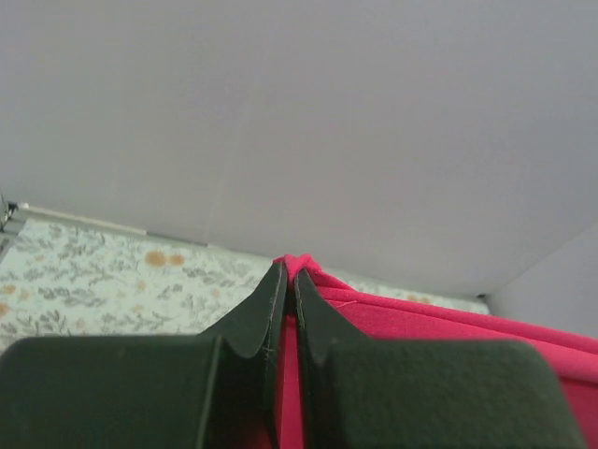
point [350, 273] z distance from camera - 894 millimetres
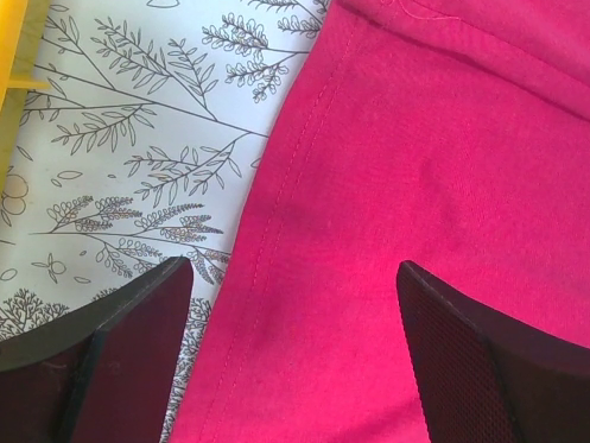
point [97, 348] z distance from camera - 83 millimetres
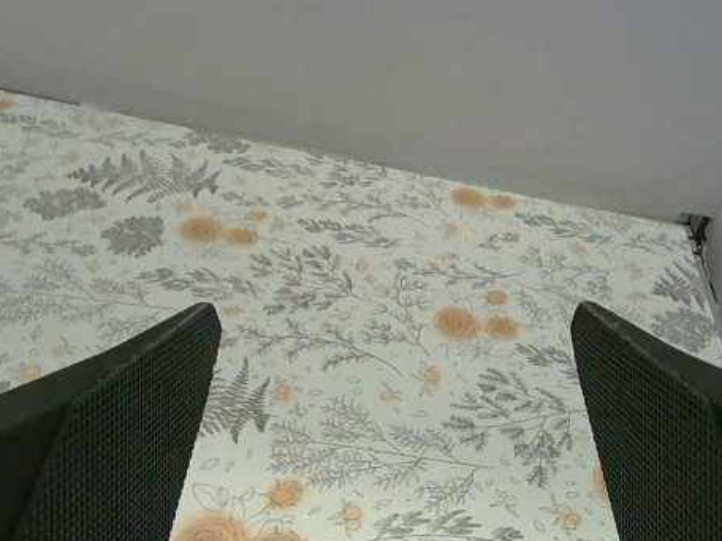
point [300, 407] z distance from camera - 464 millimetres
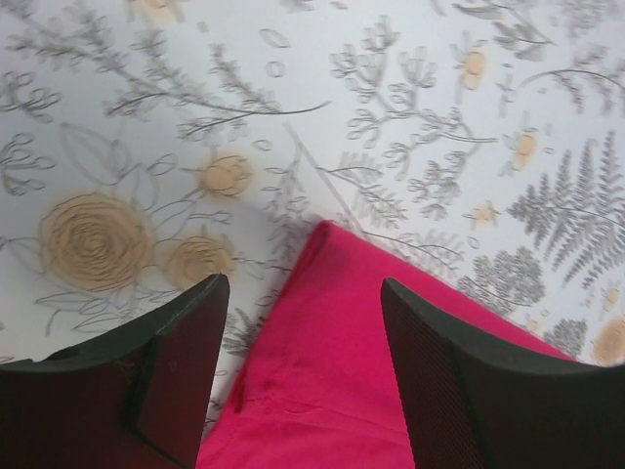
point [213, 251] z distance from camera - 164 millimetres
